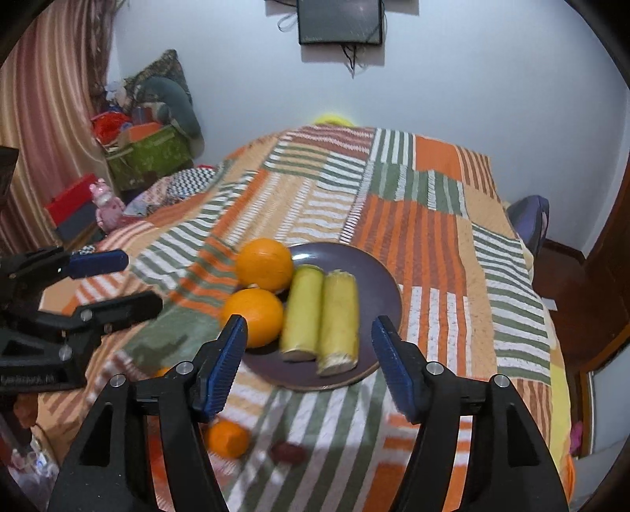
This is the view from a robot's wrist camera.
How far back from the lens is the spot at (364, 259), in cm?
29.7 cm
Can you tell how far the spot at (366, 119) is from the camera, in cm?
108.2 cm
How far from the camera would you say the spot at (382, 115) is, in cm?
104.2 cm
From the camera's point of view, which is nearer: the spot at (176, 80) or the spot at (472, 389)?
The spot at (472, 389)
In three-dimensional space, how far apart are the spot at (432, 108) and the spot at (472, 389), in cm?
130.9 cm
Work out how far the spot at (440, 142) is from the camera's viewpoint. In cm, please.
52.2 cm
